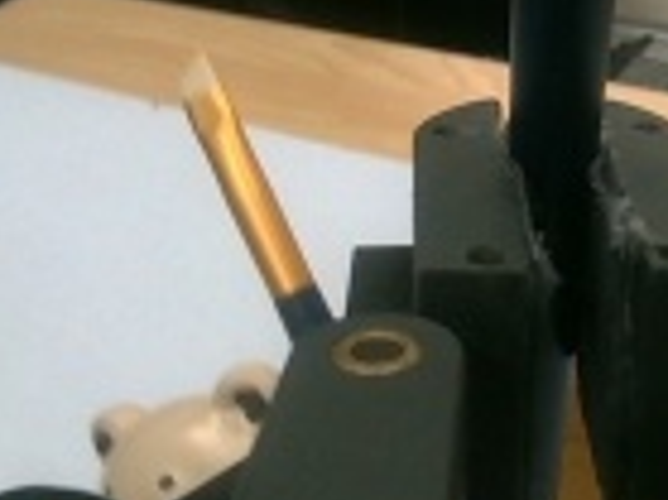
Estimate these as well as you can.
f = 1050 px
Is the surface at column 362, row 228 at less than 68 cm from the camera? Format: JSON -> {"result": true}
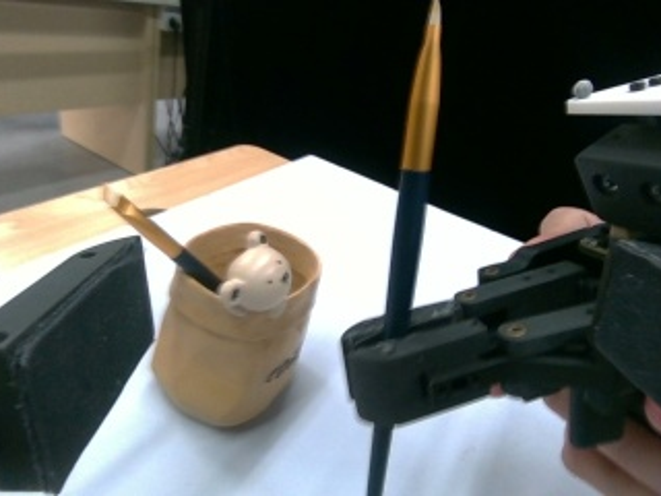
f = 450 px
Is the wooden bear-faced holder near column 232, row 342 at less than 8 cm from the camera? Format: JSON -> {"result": false}
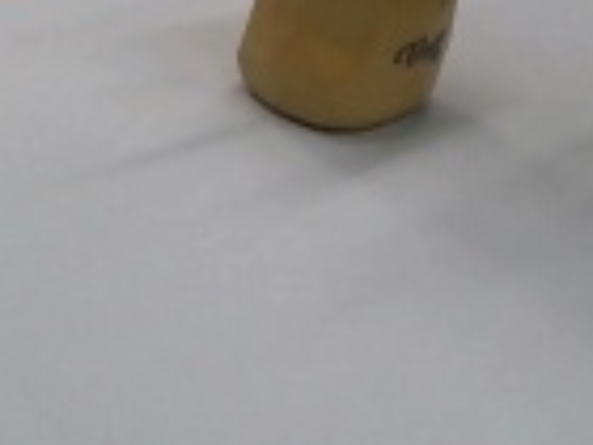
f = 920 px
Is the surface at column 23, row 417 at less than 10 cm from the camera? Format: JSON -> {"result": false}
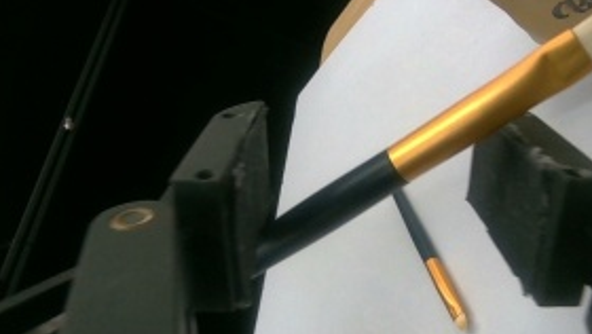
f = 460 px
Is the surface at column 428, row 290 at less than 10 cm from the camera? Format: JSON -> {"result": false}
